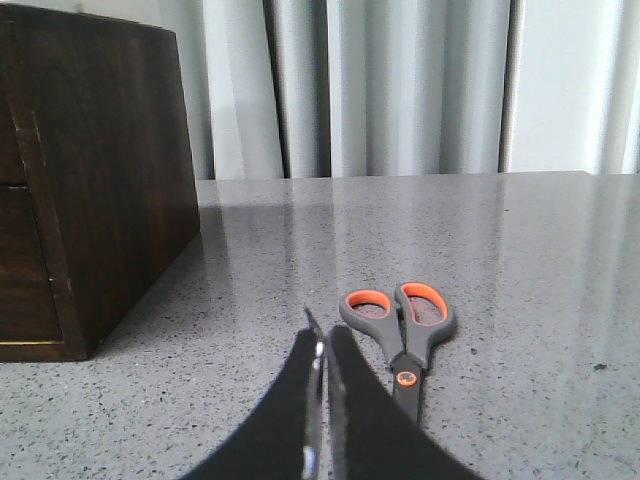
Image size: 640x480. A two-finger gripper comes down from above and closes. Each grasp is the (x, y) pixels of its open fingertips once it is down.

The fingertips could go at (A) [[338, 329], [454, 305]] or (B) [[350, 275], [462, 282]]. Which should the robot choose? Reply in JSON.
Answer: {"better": "A", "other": "misses"}

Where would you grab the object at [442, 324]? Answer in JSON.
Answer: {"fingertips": [[352, 338], [459, 305]]}

